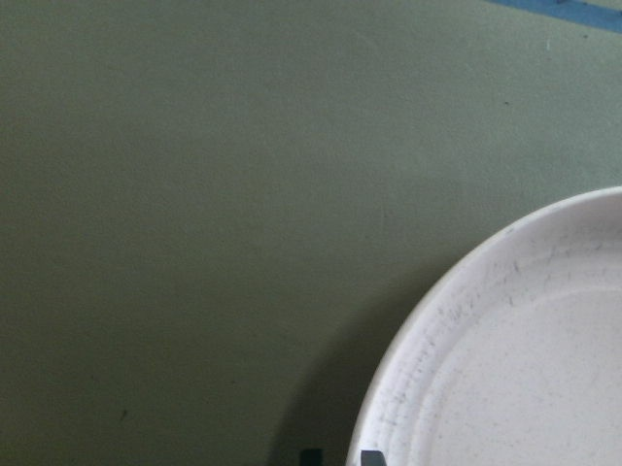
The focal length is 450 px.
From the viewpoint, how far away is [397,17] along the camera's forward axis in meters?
0.182

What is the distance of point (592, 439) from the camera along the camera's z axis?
0.583ft

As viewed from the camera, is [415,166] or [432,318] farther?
[415,166]

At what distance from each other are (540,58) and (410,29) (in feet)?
0.188

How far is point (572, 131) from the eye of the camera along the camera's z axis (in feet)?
0.623

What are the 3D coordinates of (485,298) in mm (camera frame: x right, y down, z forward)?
(65, 24, 170)

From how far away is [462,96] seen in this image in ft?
0.605

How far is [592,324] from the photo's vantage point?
18.1 cm

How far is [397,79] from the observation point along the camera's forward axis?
18.1 centimetres

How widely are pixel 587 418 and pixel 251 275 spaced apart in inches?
5.69

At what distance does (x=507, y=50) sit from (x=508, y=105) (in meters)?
0.023

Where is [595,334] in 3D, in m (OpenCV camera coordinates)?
(0.114, 0.040, 0.181)

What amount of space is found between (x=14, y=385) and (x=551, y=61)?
0.245 metres

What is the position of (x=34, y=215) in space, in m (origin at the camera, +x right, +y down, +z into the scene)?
(-0.100, -0.007, 0.164)

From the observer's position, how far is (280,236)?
17.4cm

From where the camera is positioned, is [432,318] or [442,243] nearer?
[432,318]

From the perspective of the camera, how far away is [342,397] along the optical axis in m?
0.175

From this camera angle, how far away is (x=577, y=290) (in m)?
0.181

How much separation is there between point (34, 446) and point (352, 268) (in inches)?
5.21

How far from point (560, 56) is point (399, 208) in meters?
0.096
